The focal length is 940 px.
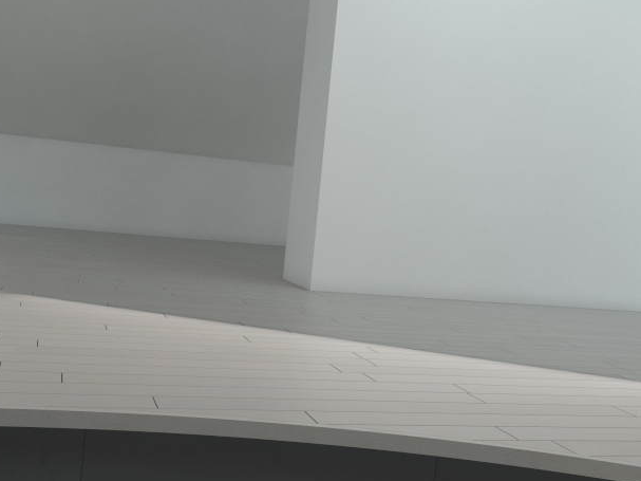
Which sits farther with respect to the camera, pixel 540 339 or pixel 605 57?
pixel 605 57

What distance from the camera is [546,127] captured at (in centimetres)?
581

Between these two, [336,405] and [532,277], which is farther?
[532,277]

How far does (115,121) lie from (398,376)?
748 centimetres

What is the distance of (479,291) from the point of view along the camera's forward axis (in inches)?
227

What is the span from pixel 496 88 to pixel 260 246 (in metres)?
4.77

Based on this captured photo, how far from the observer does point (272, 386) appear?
255 centimetres

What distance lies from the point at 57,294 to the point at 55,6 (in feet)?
16.3

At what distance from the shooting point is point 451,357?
3.33 meters

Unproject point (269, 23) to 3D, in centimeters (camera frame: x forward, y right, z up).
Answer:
(877, -47, 202)

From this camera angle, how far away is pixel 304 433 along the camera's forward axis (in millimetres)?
2130

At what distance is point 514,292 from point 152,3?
4521mm

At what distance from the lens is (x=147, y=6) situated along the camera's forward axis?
851 centimetres

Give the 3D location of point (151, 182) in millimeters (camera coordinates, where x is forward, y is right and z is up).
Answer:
(10238, -1799, 625)

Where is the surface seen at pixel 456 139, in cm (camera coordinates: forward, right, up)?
(566, 83, 62)

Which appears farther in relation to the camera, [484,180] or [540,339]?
[484,180]

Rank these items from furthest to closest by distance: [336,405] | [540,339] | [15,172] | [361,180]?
[15,172] > [361,180] > [540,339] > [336,405]

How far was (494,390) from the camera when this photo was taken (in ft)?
9.02

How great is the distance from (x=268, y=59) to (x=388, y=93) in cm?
386

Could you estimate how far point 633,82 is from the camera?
5958mm

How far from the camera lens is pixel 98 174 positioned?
1009 centimetres

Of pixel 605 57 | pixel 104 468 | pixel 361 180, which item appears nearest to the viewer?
pixel 104 468

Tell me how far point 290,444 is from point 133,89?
7.72 m
